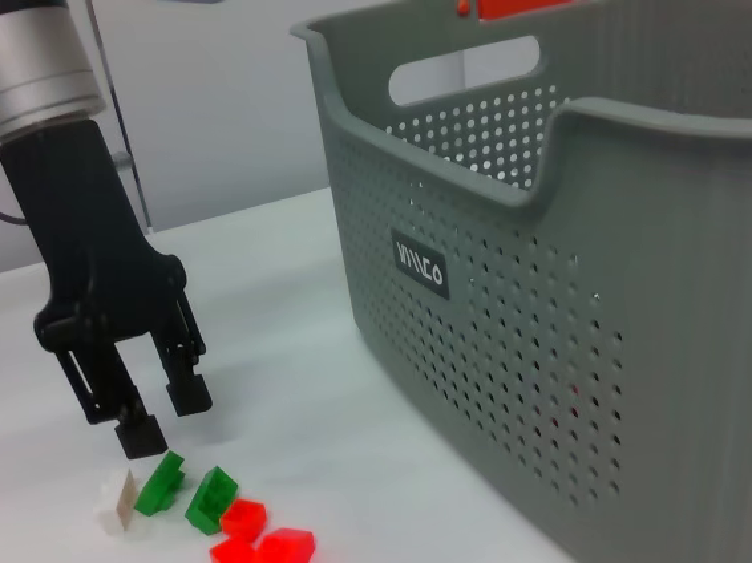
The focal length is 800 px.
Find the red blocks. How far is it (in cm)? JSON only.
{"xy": [263, 559], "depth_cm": 35.2}
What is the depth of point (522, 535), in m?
0.360
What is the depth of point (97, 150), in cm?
36.7
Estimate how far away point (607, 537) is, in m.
0.303
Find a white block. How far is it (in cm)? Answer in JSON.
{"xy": [116, 505], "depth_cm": 39.9}
